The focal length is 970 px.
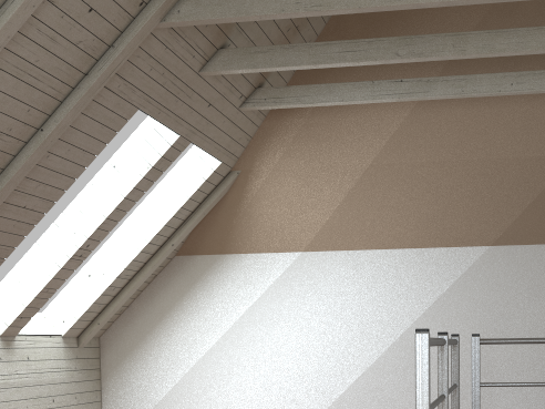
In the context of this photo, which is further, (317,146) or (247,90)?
(317,146)

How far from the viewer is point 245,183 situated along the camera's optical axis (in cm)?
523

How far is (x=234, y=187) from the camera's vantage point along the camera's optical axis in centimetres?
525

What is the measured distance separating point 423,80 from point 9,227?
6.25 ft

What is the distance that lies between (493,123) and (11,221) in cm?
233

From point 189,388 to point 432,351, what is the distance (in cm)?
137

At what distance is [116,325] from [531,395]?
7.66 ft

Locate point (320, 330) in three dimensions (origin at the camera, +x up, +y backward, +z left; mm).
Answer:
(-675, -5283, -259)

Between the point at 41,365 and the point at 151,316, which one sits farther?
the point at 151,316

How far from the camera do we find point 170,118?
13.8ft

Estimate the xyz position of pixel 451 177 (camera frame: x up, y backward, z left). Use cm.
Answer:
(13, -499, -90)

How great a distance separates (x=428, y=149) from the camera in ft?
16.2

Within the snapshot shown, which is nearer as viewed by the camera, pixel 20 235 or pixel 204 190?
pixel 20 235

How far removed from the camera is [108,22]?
3.35 metres

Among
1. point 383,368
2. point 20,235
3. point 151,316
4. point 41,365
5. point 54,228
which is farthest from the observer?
point 151,316

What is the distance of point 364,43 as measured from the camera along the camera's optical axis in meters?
3.95

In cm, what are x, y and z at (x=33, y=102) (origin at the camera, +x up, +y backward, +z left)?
(32, -335, 77)

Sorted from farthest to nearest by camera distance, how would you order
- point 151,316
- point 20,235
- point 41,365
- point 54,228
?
point 151,316 → point 41,365 → point 54,228 → point 20,235

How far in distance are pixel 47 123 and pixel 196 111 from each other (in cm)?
100

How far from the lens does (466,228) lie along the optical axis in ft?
16.8

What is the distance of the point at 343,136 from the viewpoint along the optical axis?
4997mm

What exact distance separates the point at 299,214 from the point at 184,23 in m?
1.91

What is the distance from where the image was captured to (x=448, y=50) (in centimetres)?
388
